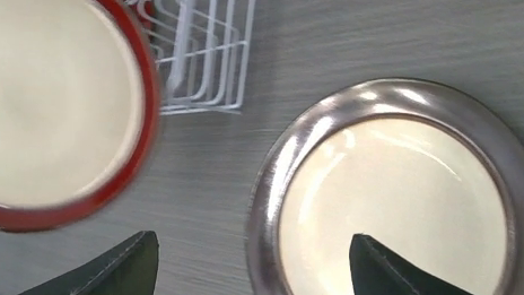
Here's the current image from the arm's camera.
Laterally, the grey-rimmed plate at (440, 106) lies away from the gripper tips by 11.8 centimeters right.
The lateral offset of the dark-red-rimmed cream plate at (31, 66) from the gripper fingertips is 16.4 centimeters left.
